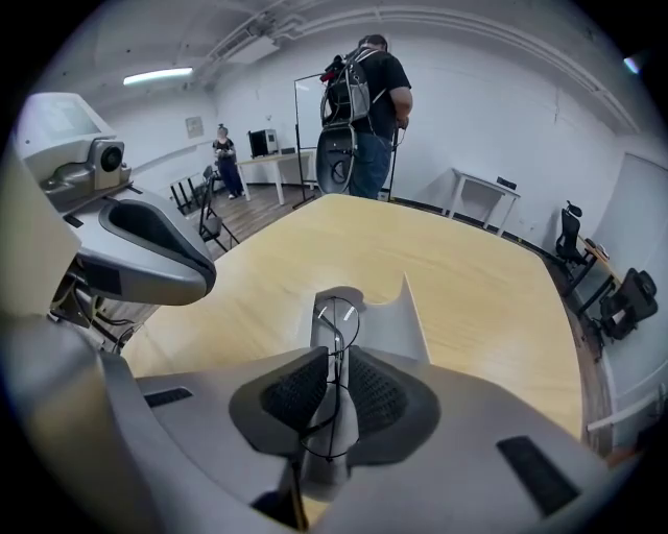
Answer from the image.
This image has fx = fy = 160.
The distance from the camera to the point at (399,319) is 15.8 cm.
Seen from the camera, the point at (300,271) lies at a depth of 21.7 cm.
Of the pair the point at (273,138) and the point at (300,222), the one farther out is the point at (273,138).
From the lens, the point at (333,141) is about 83.9 cm away.
